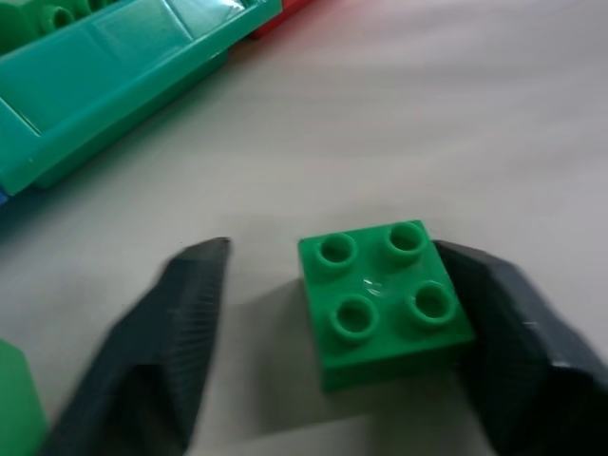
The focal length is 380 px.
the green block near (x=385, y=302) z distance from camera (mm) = 79
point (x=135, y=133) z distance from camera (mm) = 144
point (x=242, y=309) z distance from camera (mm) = 99
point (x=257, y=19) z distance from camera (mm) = 159
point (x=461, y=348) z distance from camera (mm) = 76
